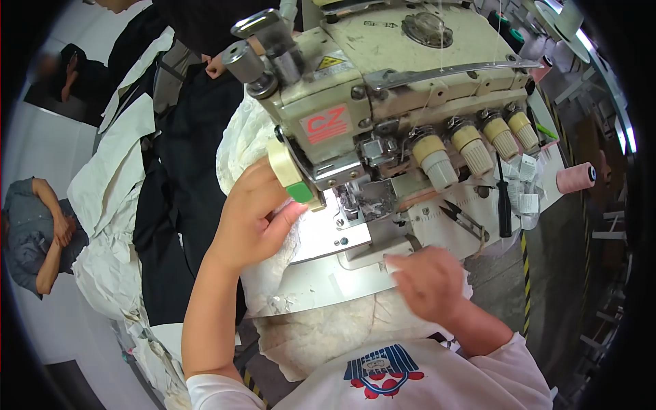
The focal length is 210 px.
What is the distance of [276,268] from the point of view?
0.23 metres

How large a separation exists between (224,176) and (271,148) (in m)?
0.16

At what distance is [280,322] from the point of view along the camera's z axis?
0.40 metres

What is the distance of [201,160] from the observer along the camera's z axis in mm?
334

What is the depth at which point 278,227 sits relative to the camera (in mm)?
197

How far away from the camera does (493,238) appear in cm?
25.0

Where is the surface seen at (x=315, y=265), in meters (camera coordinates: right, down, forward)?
(-0.011, 0.094, 0.312)

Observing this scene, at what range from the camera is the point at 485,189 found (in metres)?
0.26

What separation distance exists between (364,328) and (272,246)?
0.865 ft

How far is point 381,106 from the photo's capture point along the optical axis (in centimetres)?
10.3

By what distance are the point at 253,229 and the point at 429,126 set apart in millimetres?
163

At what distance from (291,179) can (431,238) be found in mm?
244

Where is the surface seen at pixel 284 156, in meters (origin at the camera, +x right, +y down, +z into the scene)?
(-0.022, -0.027, 0.119)

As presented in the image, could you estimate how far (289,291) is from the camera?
1.031ft

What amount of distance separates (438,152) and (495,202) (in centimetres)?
25.3

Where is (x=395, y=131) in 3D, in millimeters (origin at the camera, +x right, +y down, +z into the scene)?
(47, -47, 124)

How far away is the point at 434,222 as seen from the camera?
0.911 feet
